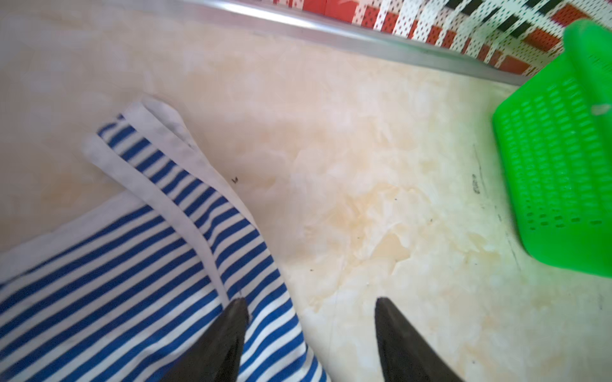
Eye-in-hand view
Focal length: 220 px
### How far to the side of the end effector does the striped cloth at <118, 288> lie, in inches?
Left 4.3 inches

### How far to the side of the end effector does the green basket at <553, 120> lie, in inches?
Right 9.9 inches

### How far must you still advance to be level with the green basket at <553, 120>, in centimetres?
Approximately 16.0 centimetres

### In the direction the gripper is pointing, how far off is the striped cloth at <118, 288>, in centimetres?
Approximately 2.6 centimetres

